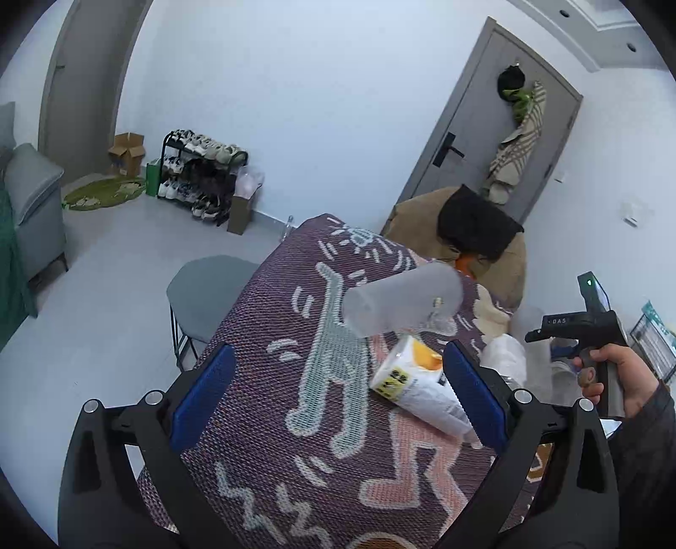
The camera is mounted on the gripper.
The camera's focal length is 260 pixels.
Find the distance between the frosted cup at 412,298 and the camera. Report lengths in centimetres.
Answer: The camera is 29.1 centimetres from the frosted cup at 412,298.
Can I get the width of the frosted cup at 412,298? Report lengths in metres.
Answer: Somewhere near 0.068 metres.
